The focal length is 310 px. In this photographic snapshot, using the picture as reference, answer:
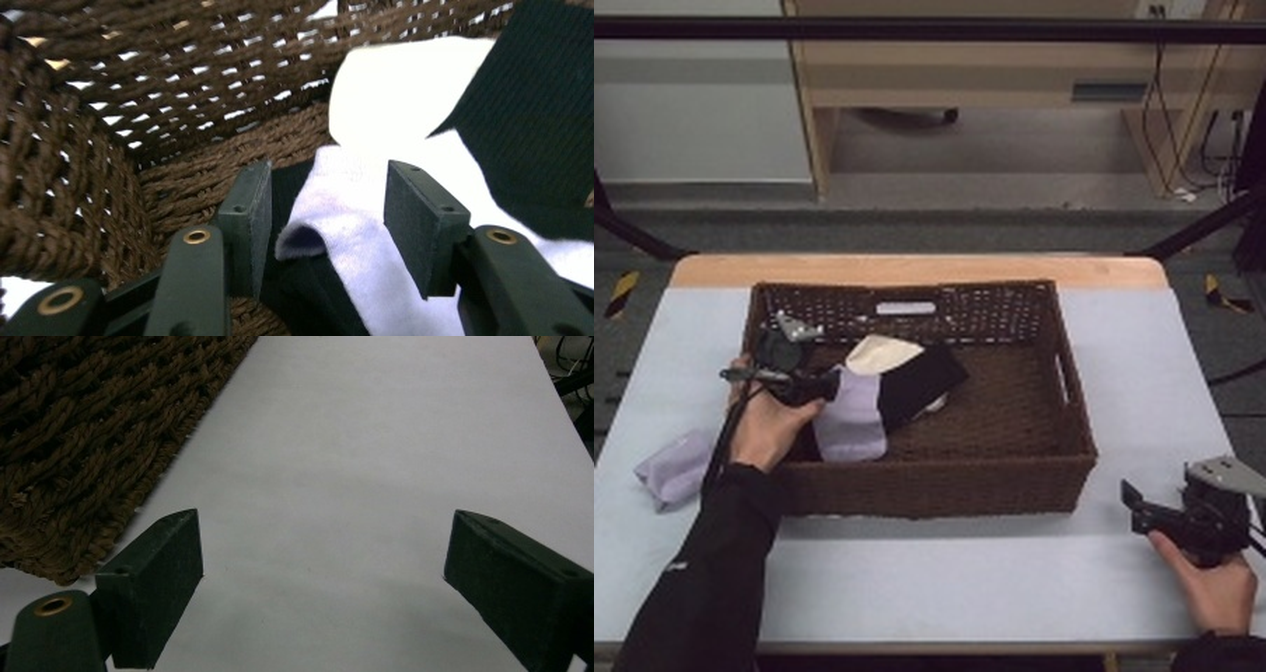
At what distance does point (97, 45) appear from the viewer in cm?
12.0

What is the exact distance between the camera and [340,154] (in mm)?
146

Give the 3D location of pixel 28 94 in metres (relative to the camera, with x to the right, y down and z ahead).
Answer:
(-0.089, -0.025, 0.100)

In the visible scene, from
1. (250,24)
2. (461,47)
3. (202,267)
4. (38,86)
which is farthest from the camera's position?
(461,47)

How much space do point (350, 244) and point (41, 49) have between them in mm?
136

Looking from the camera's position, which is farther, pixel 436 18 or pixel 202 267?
pixel 436 18

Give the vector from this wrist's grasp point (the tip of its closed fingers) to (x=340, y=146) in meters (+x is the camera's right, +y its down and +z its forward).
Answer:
(0.012, -0.018, 0.038)

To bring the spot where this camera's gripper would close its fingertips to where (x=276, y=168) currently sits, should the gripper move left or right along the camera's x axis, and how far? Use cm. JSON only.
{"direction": "left", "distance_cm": 2.0}

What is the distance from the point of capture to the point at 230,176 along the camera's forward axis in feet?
0.565

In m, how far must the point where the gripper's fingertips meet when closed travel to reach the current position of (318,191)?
0.026

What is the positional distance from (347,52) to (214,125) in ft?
0.287

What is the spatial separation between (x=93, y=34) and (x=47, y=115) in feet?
0.118

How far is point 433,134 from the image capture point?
149 mm

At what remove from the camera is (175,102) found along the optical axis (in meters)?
0.157

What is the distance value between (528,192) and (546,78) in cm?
6.0

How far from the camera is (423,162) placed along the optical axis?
0.141 metres

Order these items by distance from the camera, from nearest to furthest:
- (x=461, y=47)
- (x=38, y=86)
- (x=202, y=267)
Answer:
(x=202, y=267) → (x=38, y=86) → (x=461, y=47)

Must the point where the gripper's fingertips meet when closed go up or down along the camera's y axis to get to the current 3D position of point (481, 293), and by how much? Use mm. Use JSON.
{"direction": "down", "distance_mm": 18}

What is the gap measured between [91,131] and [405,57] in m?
0.162

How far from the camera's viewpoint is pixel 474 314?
0.205ft

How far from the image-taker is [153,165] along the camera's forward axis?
181 millimetres

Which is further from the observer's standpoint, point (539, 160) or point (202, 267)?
point (539, 160)

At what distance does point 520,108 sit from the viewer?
14.8cm

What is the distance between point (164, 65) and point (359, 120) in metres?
0.097

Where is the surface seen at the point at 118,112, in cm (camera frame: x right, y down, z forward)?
(-8.7, -2.7, 14.7)

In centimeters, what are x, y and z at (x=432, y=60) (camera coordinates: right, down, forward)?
(7.4, -5.9, 16.7)

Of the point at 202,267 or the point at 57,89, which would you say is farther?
the point at 57,89
